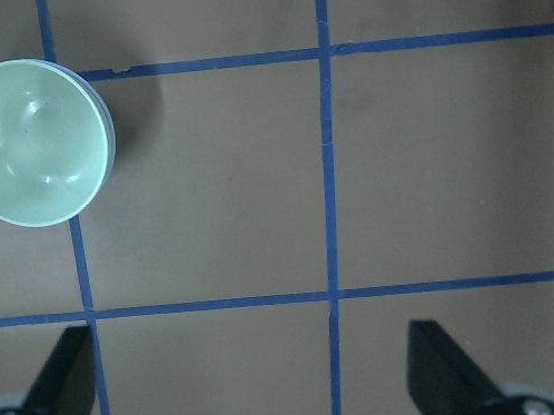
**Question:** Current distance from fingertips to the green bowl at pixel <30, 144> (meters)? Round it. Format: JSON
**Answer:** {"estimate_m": 0.37}

